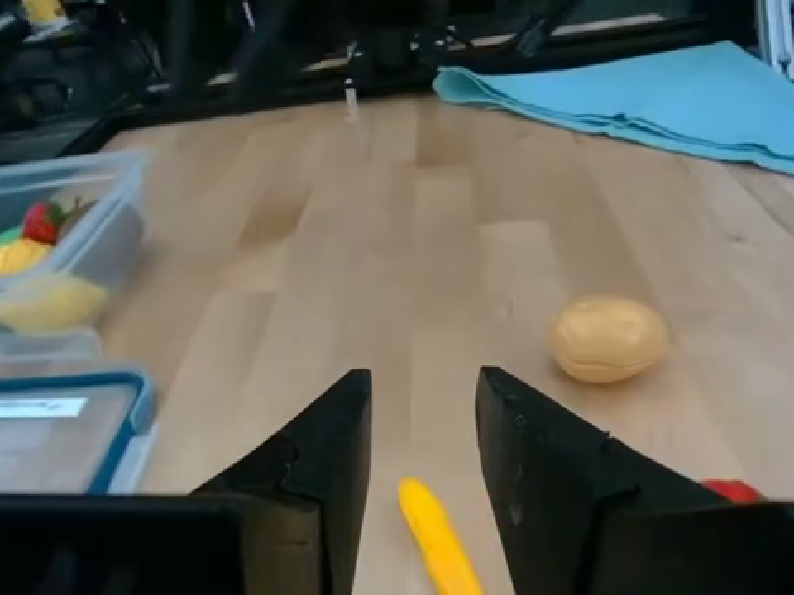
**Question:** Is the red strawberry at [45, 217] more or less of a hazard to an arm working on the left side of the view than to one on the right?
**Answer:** more

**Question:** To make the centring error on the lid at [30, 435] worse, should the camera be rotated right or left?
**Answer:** right

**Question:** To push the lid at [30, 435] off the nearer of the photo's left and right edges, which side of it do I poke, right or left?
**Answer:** right

